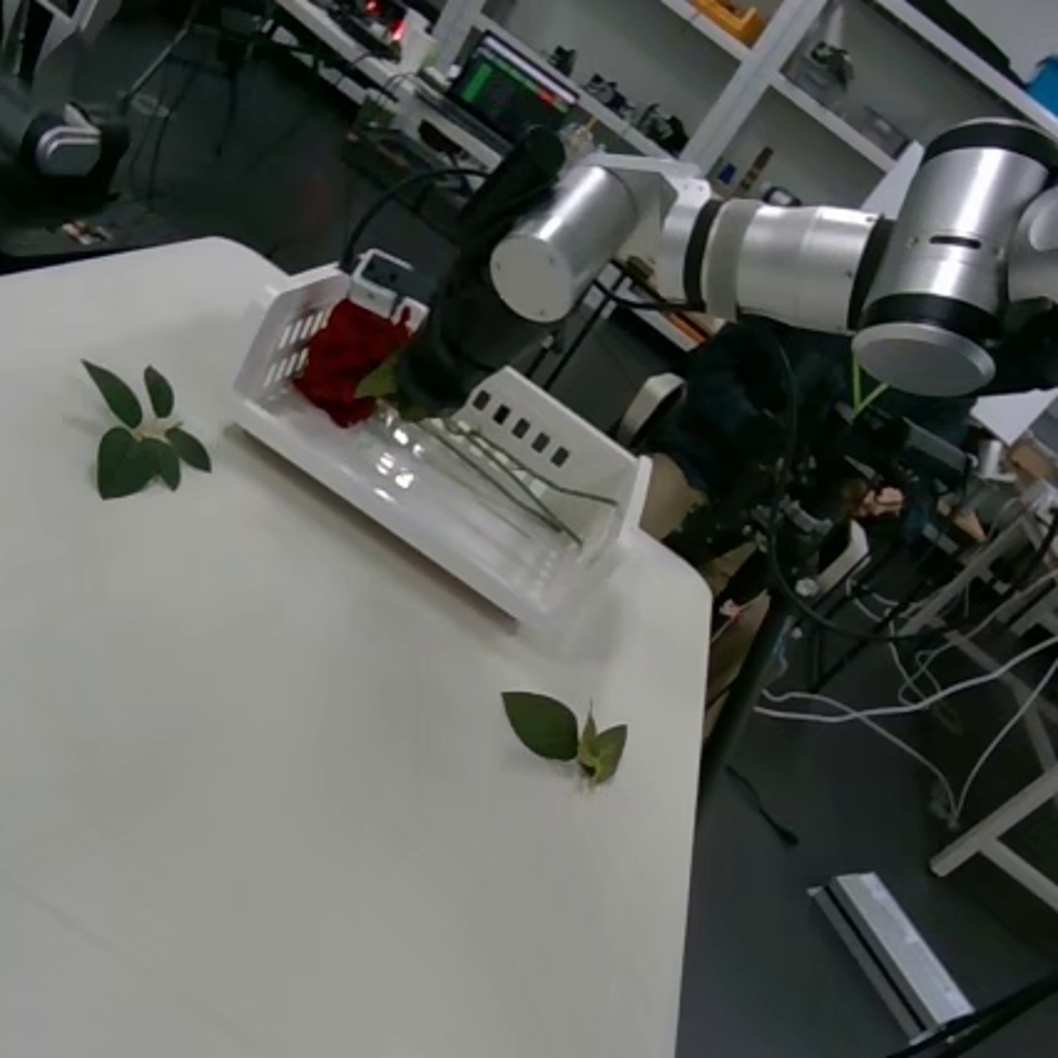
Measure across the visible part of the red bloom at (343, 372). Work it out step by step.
Physical size ≈ 10.1 cm
Opposite edges: (325, 409), (374, 314)
Apparent size = √((374 − 325)² + (409 − 314)²) = 107 px
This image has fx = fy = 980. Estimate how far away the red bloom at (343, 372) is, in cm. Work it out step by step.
Distance from the camera = focal length × physical size ÷ apparent size = 980 × 10.1 ÷ 107 = 92.5 cm
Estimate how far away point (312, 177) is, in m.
4.27
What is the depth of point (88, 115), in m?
2.42
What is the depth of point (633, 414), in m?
2.12
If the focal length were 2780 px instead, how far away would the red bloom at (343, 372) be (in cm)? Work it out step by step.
Distance from the camera = focal length × physical size ÷ apparent size = 2780 × 10.1 ÷ 107 = 262.4 cm
